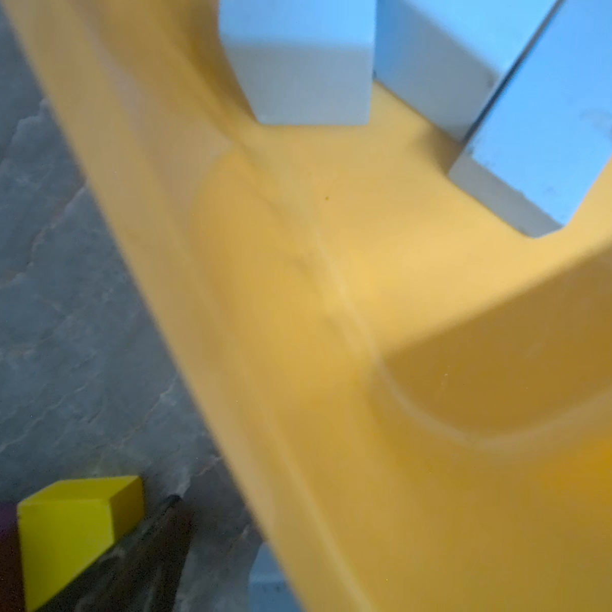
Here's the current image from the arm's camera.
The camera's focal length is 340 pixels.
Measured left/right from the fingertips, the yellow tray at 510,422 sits 4.4cm to the right.
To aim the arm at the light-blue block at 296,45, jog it 1.0cm to the left and 10.1cm up.
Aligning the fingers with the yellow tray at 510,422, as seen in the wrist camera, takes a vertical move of 2.1cm up.
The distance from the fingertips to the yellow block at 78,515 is 6.7cm.
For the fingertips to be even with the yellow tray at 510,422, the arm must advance 0.7cm.
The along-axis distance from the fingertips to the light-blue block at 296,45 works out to 1.8cm.
